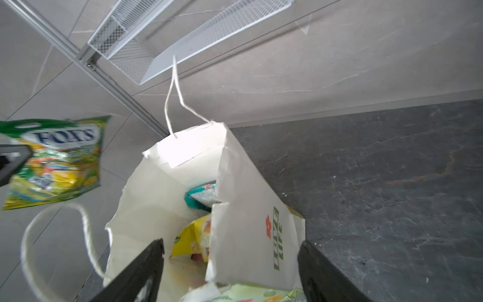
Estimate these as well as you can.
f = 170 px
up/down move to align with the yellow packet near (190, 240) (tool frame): down by 16.1 centimetres
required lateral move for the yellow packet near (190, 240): left
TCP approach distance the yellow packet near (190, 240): 12.5 centimetres
